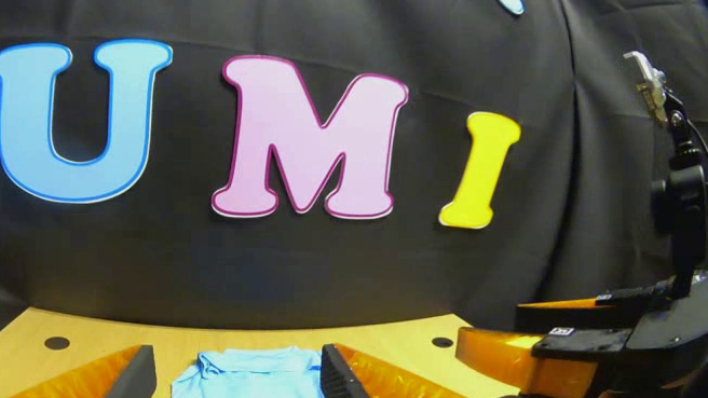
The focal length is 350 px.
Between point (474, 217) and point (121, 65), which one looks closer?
point (121, 65)

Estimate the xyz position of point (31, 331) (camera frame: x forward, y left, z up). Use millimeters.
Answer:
(405, 597, -316)

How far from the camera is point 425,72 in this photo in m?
0.658

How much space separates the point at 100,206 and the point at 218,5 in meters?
0.447

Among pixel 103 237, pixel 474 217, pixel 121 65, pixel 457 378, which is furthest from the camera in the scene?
pixel 474 217

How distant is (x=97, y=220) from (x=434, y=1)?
2.840ft

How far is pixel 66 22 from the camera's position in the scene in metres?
0.353

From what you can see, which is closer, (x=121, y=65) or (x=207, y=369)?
(x=121, y=65)

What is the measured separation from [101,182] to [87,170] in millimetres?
33

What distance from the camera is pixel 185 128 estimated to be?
0.484 metres

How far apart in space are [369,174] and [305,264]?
228 millimetres

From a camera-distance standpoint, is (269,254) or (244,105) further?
(269,254)

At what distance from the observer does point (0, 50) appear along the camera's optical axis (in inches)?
11.70

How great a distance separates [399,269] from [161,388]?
54.3 cm

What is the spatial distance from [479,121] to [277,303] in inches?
24.54

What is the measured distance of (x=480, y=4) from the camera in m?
0.727

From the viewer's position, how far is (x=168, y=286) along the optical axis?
572mm

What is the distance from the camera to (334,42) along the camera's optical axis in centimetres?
56.6

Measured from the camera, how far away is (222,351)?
0.575 meters

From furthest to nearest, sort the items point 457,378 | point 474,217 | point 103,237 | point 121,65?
1. point 474,217
2. point 457,378
3. point 103,237
4. point 121,65

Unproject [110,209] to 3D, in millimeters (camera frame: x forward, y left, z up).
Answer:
(467, 397, -22)

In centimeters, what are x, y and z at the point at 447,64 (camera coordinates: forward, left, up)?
(68.1, -22.2, 31.8)

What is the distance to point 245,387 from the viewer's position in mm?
472
